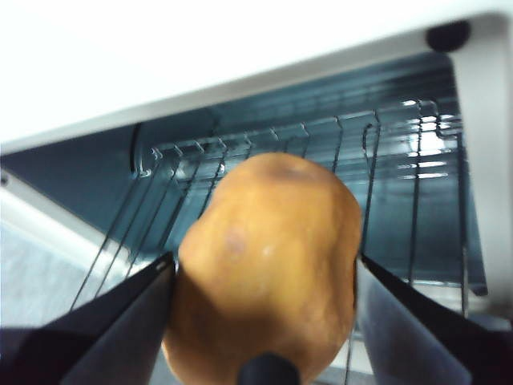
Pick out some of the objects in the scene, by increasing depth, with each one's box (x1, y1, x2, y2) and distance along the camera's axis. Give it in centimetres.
- metal wire rack: [71, 98, 469, 316], 25.9 cm
- white toaster oven: [1, 1, 513, 330], 26.1 cm

